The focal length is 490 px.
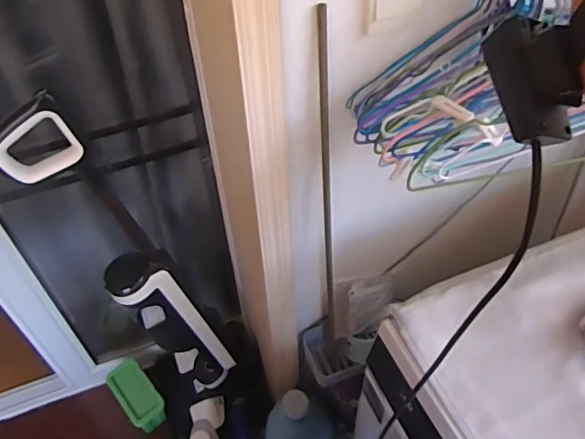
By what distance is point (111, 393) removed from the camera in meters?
1.397

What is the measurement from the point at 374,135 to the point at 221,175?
0.475 m

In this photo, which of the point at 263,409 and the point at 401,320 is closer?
the point at 401,320

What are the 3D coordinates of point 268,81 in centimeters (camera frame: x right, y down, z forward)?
(-3.1, -17.7, 61.7)

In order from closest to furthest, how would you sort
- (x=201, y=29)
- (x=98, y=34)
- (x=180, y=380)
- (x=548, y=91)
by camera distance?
(x=548, y=91), (x=201, y=29), (x=98, y=34), (x=180, y=380)

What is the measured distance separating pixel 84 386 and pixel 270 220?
0.976 metres

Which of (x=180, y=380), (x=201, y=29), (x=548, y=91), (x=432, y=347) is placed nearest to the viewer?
(x=548, y=91)

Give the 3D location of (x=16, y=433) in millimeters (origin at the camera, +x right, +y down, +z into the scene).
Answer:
(-793, 612, 1370)

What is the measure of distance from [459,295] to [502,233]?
12.15 inches

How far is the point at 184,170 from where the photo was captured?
1.187 m

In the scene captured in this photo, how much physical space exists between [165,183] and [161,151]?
0.422ft

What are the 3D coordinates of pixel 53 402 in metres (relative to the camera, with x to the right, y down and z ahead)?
(-0.706, 0.536, 1.409)

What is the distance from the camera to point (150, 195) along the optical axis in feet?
3.969

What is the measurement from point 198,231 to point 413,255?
0.572 metres

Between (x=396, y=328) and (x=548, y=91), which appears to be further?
(x=396, y=328)

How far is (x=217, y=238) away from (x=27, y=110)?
0.722m

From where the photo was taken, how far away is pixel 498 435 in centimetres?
58.9

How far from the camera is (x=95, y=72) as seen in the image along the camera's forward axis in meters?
0.967

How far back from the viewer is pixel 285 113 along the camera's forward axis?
2.194 ft

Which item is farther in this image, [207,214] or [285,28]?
[207,214]

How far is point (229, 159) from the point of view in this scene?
102.2 centimetres

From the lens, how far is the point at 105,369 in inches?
55.96

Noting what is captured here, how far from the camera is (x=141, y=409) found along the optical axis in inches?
49.51
